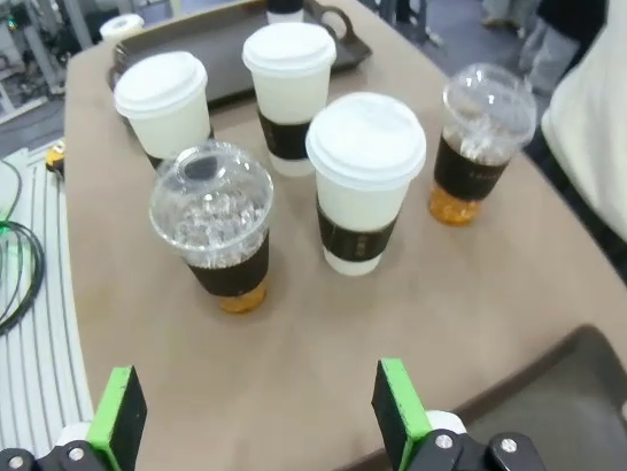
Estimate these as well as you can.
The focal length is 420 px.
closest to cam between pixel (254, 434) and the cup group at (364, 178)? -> The cup group at (364, 178)
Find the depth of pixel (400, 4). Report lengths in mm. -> 2142 mm
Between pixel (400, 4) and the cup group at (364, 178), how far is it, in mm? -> 2326 mm
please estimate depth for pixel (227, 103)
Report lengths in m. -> 0.568 m
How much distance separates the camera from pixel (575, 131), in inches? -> 20.1 in
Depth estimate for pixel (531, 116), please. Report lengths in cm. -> 32.8 cm
